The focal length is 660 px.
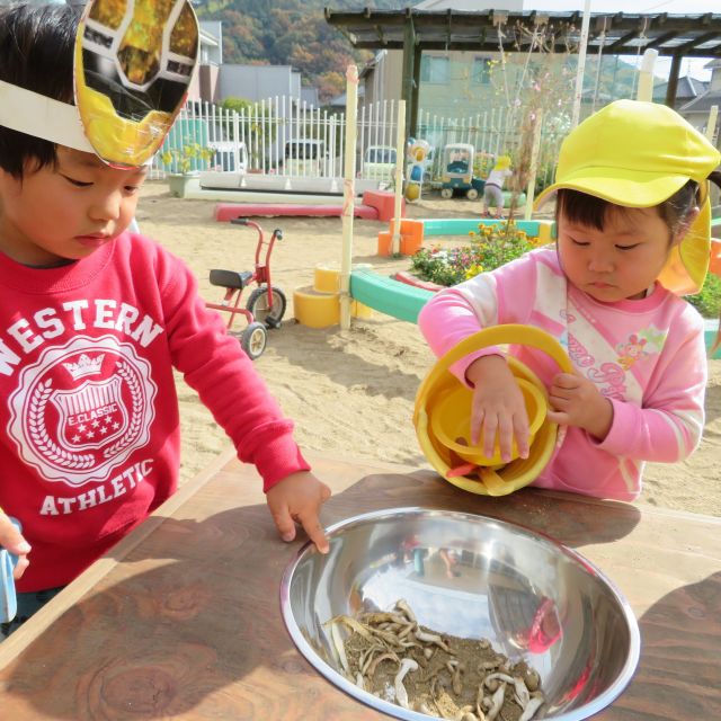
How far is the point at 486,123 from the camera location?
50.9 feet

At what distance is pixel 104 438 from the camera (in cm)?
109

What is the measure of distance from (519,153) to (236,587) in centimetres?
784

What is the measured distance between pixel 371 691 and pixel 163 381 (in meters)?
0.64

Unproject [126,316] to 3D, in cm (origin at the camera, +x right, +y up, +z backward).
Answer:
(-39, 7, -111)

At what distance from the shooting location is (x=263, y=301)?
4.87 meters

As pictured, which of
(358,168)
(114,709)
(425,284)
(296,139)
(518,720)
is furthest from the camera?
(358,168)

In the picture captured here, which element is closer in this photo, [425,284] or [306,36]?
[425,284]

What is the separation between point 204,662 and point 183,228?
340 inches

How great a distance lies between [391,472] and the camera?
1125 mm

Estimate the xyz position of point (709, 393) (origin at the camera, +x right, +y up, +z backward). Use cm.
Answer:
(203, -19, -387)

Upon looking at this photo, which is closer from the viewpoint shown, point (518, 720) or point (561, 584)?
point (518, 720)

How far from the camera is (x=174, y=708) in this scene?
61cm

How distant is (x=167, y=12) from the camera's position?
2.67 ft

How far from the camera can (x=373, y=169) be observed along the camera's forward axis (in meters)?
13.8

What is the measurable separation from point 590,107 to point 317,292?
48.3 feet

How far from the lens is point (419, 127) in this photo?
16.1 meters

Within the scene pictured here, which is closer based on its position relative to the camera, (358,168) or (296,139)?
(296,139)

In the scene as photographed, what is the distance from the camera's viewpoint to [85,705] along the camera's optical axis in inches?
23.9

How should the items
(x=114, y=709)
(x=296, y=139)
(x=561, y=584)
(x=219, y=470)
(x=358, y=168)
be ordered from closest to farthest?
1. (x=114, y=709)
2. (x=561, y=584)
3. (x=219, y=470)
4. (x=296, y=139)
5. (x=358, y=168)

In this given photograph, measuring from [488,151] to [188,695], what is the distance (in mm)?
16356

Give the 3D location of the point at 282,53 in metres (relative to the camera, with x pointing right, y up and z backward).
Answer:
(-6.56, 25.73, -55.62)

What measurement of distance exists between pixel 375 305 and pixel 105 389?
11.5 ft
